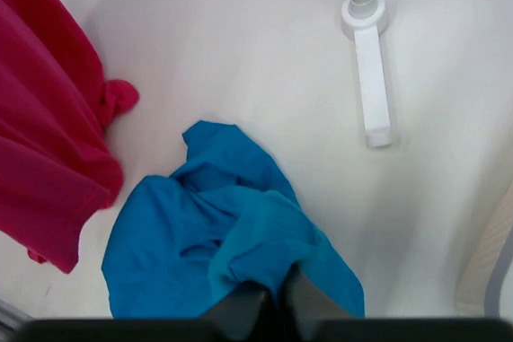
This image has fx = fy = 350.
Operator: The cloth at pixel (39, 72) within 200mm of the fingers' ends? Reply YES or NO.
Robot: NO
